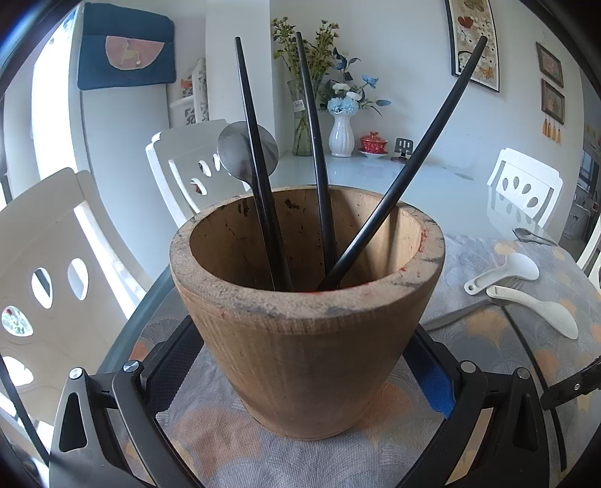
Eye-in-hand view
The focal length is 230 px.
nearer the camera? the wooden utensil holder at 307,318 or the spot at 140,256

wooden utensil holder at 307,318

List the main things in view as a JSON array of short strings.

["wooden pot", "black chopsticks", "spoons", "table", "tablecloth", "white chairs", "vases with flowers", "red pot", "framed pictures", "refrigerator", "black gripper"]

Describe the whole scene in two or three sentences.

A black gripper is positioned around a wooden pot that holds dark sticks on a dining table with a patterned cloth. White spoons and other utensils lie on the table to the right, and white chairs with oval cutouts stand around it. In the background there are flowers in vases, a small red pot and framed pictures on a pale wall.

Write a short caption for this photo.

Wooden pot of utensils on a dining table

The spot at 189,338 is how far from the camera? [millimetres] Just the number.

87

